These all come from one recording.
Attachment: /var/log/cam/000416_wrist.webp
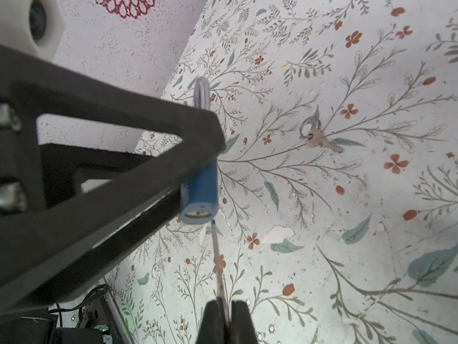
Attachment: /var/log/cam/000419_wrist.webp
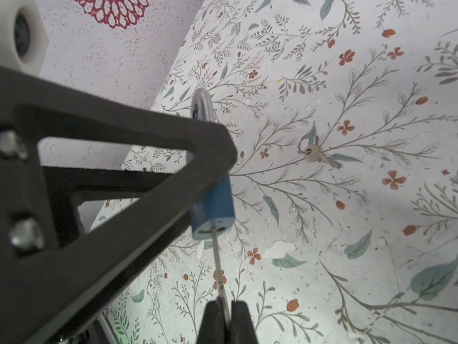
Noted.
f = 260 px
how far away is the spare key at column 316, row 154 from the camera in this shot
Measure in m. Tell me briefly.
I'd say 0.246 m.

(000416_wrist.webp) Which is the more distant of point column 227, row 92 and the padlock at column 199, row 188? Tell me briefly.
Point column 227, row 92 is the farther one.

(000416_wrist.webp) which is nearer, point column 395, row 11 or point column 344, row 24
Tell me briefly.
Point column 395, row 11 is nearer the lens.

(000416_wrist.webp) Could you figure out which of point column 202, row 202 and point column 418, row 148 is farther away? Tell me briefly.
Point column 418, row 148 is the more distant one.

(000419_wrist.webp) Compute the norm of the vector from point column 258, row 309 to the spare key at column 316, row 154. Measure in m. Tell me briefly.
Around 0.141 m, point to point.

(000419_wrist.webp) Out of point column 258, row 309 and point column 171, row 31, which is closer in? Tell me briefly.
Point column 258, row 309 is the nearer one.

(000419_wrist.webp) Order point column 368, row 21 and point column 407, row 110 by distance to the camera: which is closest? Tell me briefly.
The closer one is point column 407, row 110.

